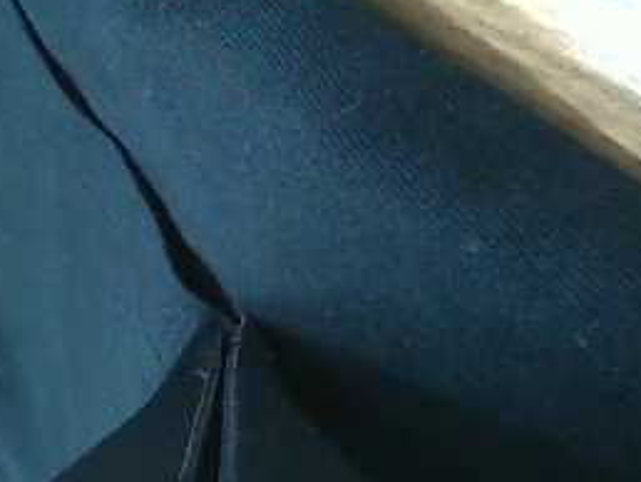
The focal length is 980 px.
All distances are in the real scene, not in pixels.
Tell me how far it is between pixel column 426, row 23 and pixel column 540, row 416. Reply in plain English. Straight line: 4cm.
How much distance lies between pixel column 207, row 90 and pixel column 577, row 167, point to point? Reply in plain English. Roughly 5cm.
What depth would a depth sensor at the camera report for pixel column 577, row 448? Reply in plain English. Its depth is about 9cm.
camera to pixel column 207, row 90 distance pls
Reply in plain English. Roughly 12cm from the viewpoint.
Pixel column 331, row 207 and pixel column 577, row 448: distance? Reply in plain English. That's roughly 3cm.
What's the camera depth reading for pixel column 396, row 31? Reply in plain English. 10cm, roughly.
